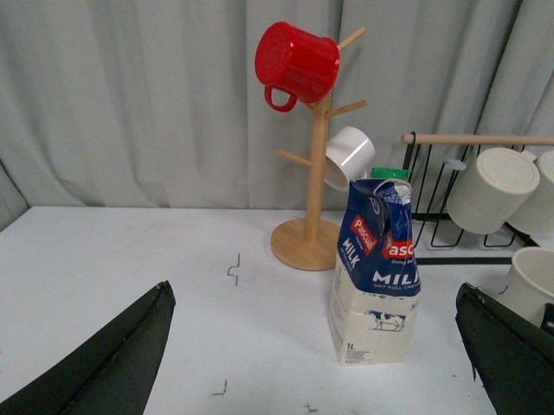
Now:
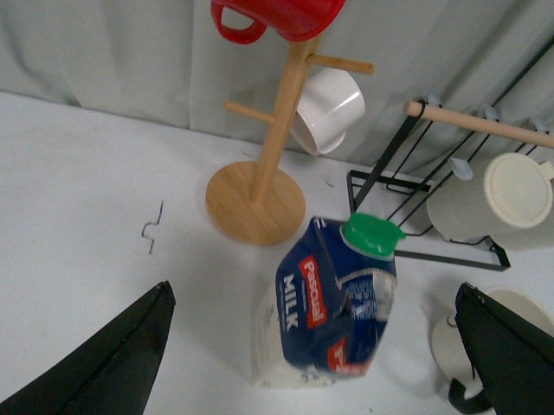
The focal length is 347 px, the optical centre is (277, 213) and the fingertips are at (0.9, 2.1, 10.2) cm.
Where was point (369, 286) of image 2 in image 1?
[393, 189]
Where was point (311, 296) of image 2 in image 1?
[364, 239]
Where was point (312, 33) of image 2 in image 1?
[324, 92]
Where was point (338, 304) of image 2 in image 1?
[380, 223]
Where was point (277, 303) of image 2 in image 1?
[342, 261]
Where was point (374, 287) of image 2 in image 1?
[396, 189]
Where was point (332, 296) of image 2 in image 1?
[376, 221]
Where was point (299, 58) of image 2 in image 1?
[320, 115]
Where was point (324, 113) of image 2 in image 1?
[347, 155]
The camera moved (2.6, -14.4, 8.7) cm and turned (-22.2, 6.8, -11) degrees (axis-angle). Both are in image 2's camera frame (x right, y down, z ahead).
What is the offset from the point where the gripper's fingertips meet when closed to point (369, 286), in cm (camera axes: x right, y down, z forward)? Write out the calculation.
Same point in image 1: (393, 189)
Lens distortion: small
Corrected for the turn = (393, 189) rotated by (22.2, -6.8, 11) degrees = (373, 68)
Parallax in y = 68 − 286 = -218 px
Pixels from centre = 68 − 213 = -145 px
Depth = (focal length × move down − pixels from centre × move ahead) ÷ parallax = (347 × (-14.4) − (-145) × 8.7) ÷ (-218) = (-4996.8 − (-1261.5)) ÷ (-218) = -3735.3 ÷ (-218) = 17.1 cm
Right of the camera = (x − centre x) × depth ÷ focal length = (369 − 277) × 17.1 ÷ 347 = 4.5 cm
Down from the camera = (y − centre y) × depth ÷ focal length = (286 − 213) × 17.1 ÷ 347 = 3.6 cm
From the fingertips = (right, down, depth) − fingertips = (4.5, 3.6, 17.1) − (0.9, 2.1, 10.2) = (3.6, 1.5, 6.9) cm
Between the fingers? no
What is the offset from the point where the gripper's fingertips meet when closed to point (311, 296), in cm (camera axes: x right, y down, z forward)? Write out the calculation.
Same point in image 1: (364, 239)
Lens distortion: small
Corrected for the turn = (364, 239) rotated by (22.2, -6.8, 11) degrees = (330, 115)
Parallax in y = 115 − 296 = -181 px
Pixels from centre = 115 − 213 = -98 px
Depth = (focal length × move down − pixels from centre × move ahead) ÷ parallax = (347 × (-14.4) − (-98) × 8.7) ÷ (-181) = (-4996.8 − (-852.6)) ÷ (-181) = -4144.2 ÷ (-181) = 22.9 cm
Right of the camera = (x − centre x) × depth ÷ focal length = (311 − 277) × 22.9 ÷ 347 = 2.2 cm
Down from the camera = (y − centre y) × depth ÷ focal length = (296 − 213) × 22.9 ÷ 347 = 5.5 cm
From the fingertips = (right, down, depth) − fingertips = (2.2, 5.5, 22.9) − (0.9, 2.1, 10.2) = (1.3, 3.4, 12.7) cm
Between the fingers? no
